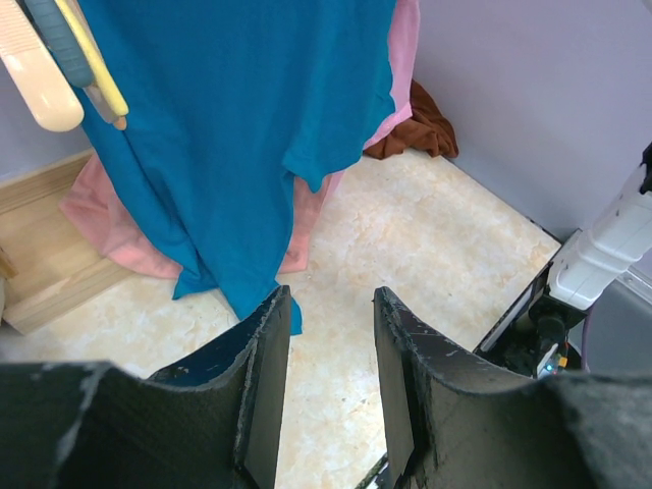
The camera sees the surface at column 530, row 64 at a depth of 73.2 cm.
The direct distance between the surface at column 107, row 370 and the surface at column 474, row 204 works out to 86.1 cm.
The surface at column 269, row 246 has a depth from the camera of 58.3 cm.
